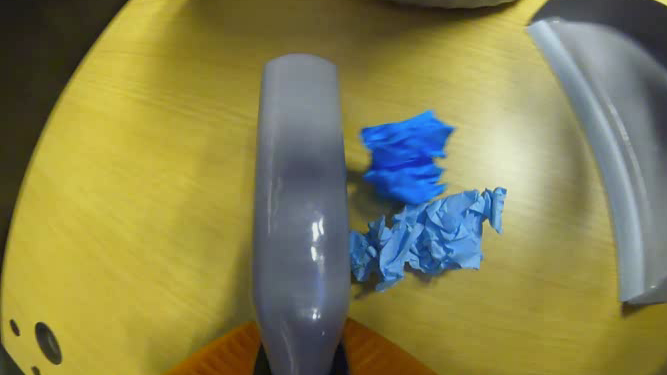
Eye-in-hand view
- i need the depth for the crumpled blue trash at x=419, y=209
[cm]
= 13.9
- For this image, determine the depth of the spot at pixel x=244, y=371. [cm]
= 9.0
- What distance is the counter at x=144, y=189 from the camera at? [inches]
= 7.8
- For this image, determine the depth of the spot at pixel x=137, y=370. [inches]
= 6.5
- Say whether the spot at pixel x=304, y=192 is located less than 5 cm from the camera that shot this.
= Nope.
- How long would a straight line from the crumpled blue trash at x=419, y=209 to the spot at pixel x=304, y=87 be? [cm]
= 7.8
